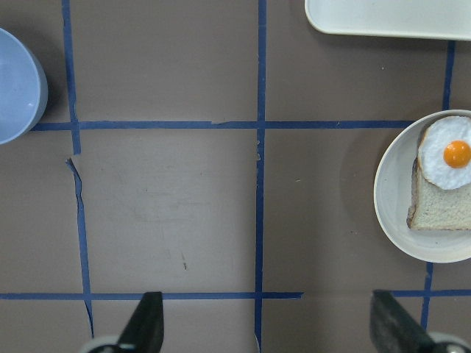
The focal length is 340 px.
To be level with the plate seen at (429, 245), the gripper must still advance 299 mm.
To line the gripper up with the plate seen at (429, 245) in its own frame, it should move 246 mm right and 69 mm down.
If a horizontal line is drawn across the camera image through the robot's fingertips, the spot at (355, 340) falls below it.
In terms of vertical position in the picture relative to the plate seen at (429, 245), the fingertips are further down.
